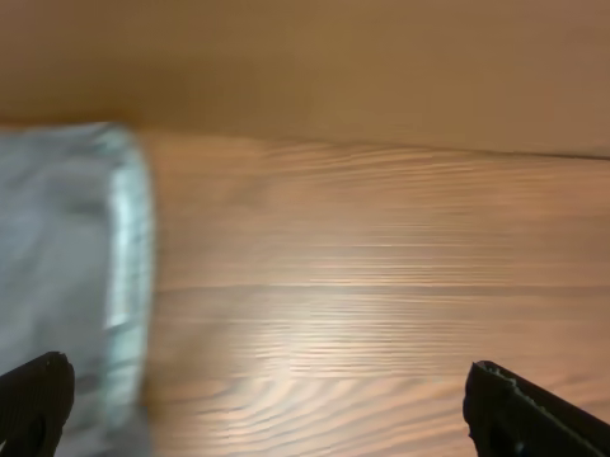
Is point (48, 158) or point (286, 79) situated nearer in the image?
point (48, 158)

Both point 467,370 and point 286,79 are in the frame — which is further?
point 467,370

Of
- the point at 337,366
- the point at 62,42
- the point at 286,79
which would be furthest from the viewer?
the point at 337,366

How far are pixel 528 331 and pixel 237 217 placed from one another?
33.9 cm

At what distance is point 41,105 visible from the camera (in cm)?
37.9

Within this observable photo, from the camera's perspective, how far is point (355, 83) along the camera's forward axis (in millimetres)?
368

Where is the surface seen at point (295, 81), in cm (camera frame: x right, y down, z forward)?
(-0.9, -12.9, 36.3)

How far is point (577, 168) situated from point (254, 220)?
1.385 feet

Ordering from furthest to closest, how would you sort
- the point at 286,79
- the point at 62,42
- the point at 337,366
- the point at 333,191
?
the point at 333,191, the point at 337,366, the point at 286,79, the point at 62,42

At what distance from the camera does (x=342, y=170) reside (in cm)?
47.6

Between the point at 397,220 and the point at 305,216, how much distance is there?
10.5cm

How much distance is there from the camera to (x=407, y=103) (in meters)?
0.405

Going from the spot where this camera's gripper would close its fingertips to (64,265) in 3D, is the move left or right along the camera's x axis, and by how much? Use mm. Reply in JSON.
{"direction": "left", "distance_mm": 182}

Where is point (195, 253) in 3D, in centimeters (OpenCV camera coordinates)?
(-11.2, 2.5, 41.1)

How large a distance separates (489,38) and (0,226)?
40.4 centimetres

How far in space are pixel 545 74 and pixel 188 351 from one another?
40.2 centimetres

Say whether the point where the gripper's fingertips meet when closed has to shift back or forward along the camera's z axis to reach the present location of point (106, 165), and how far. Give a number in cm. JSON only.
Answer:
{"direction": "forward", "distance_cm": 21.3}

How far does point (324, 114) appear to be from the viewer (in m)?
0.419

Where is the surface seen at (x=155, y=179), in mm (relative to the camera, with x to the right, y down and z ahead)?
(-158, -52, 425)

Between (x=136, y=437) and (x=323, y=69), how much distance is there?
33.4cm

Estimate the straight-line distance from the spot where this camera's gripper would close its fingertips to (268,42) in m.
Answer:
0.280

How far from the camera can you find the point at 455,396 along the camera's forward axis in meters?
0.425

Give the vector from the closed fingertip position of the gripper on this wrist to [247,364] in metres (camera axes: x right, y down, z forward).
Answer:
(-0.047, 0.096, 0.295)

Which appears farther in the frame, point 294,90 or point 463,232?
point 463,232

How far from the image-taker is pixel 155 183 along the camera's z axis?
42.4 centimetres

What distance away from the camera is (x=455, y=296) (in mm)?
460

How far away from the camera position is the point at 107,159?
0.312m
